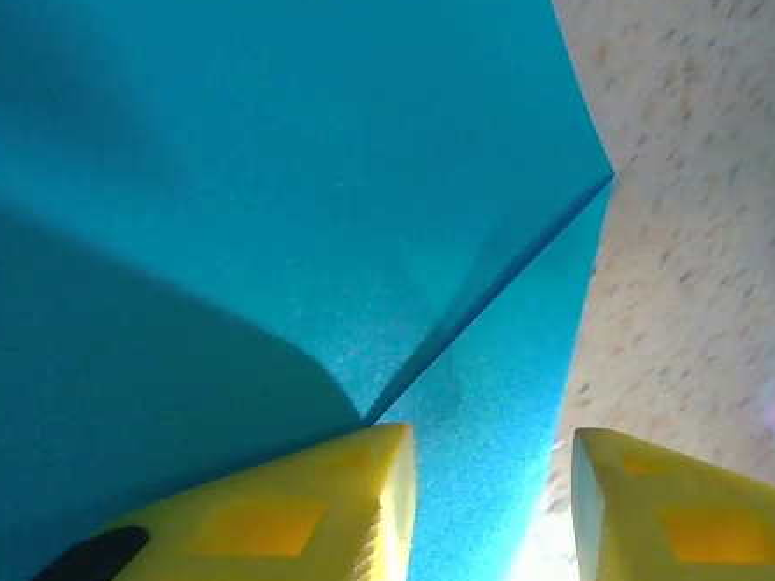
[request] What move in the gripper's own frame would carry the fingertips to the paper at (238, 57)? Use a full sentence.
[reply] For the jaws to reach the paper at (238, 57), they need to travel 1.1 inches to the left, 2.1 inches up and 0.2 inches forward.
